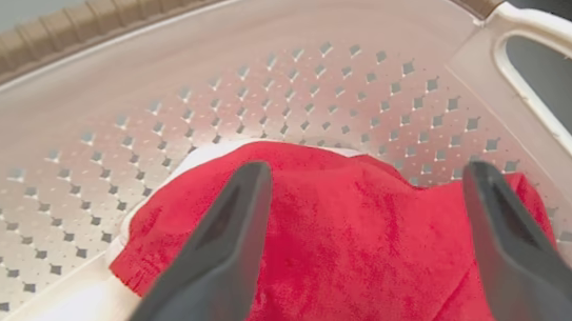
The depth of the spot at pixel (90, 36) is 17.1 centimeters.
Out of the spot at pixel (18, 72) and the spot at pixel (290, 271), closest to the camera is the spot at pixel (18, 72).
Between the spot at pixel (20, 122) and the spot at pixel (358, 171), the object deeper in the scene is the spot at pixel (358, 171).
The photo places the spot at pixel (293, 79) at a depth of 23.9 centimeters.
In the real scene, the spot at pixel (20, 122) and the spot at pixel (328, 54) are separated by 11.7 centimeters, point to point.
